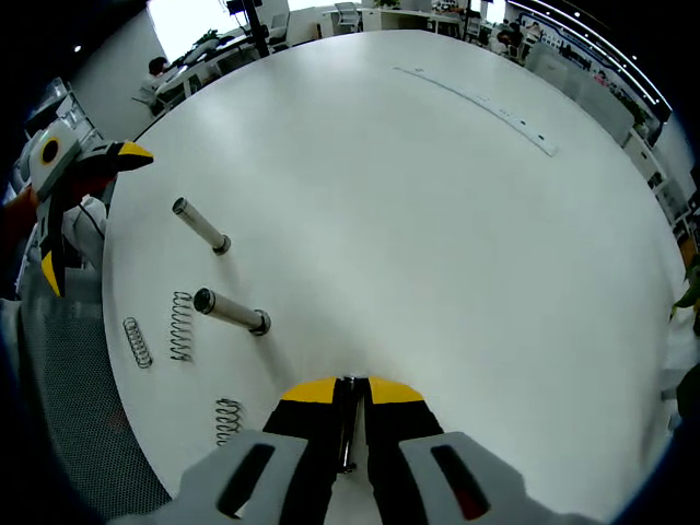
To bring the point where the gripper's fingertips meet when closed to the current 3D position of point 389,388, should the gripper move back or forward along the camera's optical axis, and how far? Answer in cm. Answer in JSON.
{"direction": "back", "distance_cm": 3.3}

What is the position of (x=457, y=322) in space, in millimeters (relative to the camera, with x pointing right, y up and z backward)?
(65, -32, -131)

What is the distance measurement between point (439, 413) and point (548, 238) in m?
0.167

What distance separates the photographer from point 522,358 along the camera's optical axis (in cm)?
11.7

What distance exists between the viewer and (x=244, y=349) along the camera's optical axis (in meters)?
0.134

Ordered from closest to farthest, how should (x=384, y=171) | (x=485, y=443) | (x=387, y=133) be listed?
(x=485, y=443) < (x=384, y=171) < (x=387, y=133)

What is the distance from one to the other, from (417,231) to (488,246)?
5.5cm

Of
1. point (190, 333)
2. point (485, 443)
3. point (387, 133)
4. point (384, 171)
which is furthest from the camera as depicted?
point (387, 133)

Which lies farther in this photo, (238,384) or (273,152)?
(273,152)

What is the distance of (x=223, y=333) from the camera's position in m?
0.139

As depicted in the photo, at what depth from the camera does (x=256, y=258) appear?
0.159 m

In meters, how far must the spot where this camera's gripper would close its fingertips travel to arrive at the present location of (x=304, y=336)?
0.042

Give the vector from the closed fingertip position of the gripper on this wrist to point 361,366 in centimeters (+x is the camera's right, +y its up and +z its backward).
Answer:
(0.0, 0.6, -0.1)

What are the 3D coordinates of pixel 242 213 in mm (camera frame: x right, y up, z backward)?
(-95, 49, -176)

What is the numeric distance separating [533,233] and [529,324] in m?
0.078

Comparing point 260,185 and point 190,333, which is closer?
point 190,333

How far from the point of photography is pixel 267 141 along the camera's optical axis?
21.4cm

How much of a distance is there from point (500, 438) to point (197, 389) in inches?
8.39

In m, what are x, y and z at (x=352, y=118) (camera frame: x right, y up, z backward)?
(-0.001, 0.169, -0.216)

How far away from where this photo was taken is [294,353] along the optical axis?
0.433ft

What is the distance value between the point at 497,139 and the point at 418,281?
0.679ft

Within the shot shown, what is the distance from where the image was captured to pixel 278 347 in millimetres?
134

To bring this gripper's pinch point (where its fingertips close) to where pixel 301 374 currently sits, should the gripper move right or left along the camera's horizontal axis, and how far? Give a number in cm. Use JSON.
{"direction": "left", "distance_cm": 3.6}

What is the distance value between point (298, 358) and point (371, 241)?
90 millimetres

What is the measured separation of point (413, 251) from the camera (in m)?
0.151

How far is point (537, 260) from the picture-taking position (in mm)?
140

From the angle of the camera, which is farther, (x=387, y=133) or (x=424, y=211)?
(x=387, y=133)
